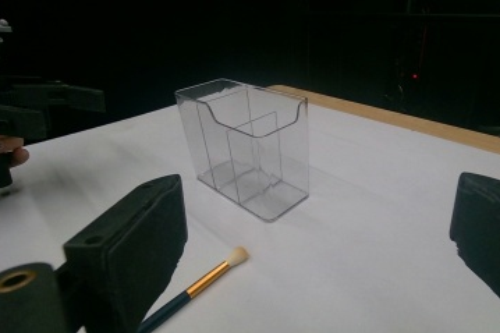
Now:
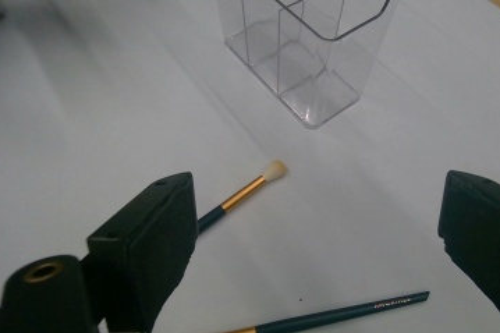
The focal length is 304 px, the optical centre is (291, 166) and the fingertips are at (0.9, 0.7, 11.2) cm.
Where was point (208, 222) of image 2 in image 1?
[173, 307]
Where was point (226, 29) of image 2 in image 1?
[197, 169]
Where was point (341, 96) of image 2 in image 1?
[293, 196]
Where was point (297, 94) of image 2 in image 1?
[255, 200]
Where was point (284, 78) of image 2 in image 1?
[244, 192]
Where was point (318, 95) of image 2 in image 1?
[271, 197]
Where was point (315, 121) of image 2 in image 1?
[271, 216]
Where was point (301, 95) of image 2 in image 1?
[258, 200]
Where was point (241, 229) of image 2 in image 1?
[206, 311]
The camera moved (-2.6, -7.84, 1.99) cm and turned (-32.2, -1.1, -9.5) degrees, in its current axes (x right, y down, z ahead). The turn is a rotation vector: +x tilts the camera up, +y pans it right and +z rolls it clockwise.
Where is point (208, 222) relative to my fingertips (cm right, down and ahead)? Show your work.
Same point in image 1: (173, 307)
Lens distortion: small
Corrected for the turn = (173, 307) rotated by (32.2, 1.1, 9.5) degrees = (182, 108)
Parallax in y = 108 - 222 = -114 px
Pixels from centre = 108 - 166 = -58 px
Depth = (focal length * move down - pixels from centre * move ahead) / parallax = (304 * (-7.84) - (-58) * 1.99) / (-114) = (-2383.36 - (-115.42)) / (-114) = -2267.94 / (-114) = 19.9 cm
Right of the camera = (x - centre x) * depth / focal length = (208 - 291) * 19.9 / 304 = -5.4 cm
Down from the camera = (y - centre y) * depth / focal length = (222 - 166) * 19.9 / 304 = 3.7 cm
From the fingertips = (right, down, depth) - fingertips = (-5.4, 3.7, 19.9) - (0.9, 0.7, 11.2) = (-6.3, 3.0, 8.7) cm
Between the fingers? no
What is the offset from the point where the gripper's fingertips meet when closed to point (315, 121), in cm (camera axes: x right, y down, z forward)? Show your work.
Same point in image 1: (271, 216)
Lens distortion: small
Corrected for the turn = (271, 216) rotated by (32.2, 1.1, 9.5) degrees = (282, 35)
Parallax in y = 35 - 121 = -86 px
Pixels from centre = 35 - 166 = -131 px
Depth = (focal length * move down - pixels from centre * move ahead) / parallax = (304 * (-7.84) - (-131) * 1.99) / (-86) = (-2383.36 - (-260.69)) / (-86) = -2122.67 / (-86) = 24.7 cm
Right of the camera = (x - centre x) * depth / focal length = (315 - 291) * 24.7 / 304 = 1.9 cm
Down from the camera = (y - centre y) * depth / focal length = (121 - 166) * 24.7 / 304 = -3.7 cm
From the fingertips = (right, down, depth) - fingertips = (1.9, -3.7, 24.7) - (0.9, 0.7, 11.2) = (1.0, -4.4, 13.5) cm
Between the fingers? no
